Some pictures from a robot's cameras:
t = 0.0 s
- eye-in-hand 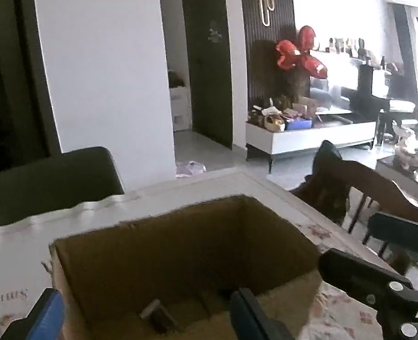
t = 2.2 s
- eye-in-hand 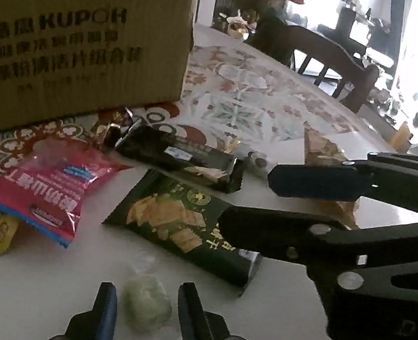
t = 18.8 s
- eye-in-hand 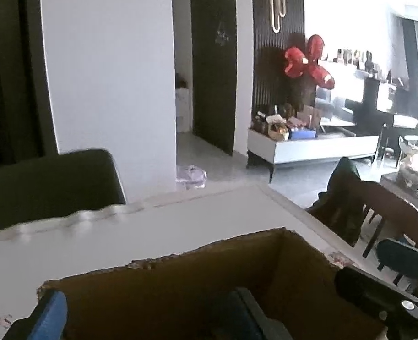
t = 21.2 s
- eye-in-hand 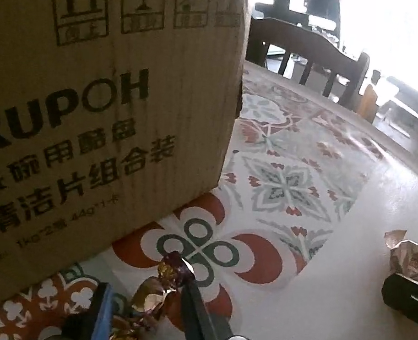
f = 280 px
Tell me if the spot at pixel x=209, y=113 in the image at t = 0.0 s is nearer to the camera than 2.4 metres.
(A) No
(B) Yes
A
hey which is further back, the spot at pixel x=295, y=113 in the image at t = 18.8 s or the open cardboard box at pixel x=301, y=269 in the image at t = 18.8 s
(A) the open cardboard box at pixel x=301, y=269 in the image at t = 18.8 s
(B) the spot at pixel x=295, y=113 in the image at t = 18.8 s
B
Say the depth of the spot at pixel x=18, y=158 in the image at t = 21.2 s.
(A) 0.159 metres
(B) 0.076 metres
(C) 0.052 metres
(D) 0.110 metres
B
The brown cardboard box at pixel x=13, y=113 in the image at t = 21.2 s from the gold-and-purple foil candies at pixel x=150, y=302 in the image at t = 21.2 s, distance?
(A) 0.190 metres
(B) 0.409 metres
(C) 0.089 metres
C
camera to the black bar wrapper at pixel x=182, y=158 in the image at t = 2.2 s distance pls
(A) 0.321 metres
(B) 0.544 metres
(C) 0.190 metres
C
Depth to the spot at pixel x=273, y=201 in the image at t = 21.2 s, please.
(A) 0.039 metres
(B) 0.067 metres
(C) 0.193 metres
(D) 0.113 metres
C
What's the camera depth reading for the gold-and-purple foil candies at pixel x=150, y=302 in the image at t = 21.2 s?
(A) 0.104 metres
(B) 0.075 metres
A
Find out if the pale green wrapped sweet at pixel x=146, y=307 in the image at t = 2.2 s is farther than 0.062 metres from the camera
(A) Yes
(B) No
A
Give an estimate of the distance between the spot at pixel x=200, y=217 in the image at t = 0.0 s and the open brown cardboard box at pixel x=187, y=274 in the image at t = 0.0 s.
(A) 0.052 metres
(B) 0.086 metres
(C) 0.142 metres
B
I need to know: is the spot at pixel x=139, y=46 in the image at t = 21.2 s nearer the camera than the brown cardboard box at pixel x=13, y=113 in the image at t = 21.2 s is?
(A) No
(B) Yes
A
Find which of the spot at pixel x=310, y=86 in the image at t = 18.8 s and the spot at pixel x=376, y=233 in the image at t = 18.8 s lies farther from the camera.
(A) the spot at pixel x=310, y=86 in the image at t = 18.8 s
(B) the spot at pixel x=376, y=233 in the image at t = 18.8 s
A
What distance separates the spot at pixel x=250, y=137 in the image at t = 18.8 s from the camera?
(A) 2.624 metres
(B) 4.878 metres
A
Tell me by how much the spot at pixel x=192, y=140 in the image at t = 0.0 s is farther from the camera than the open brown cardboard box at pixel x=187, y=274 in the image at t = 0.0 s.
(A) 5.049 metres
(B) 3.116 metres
B
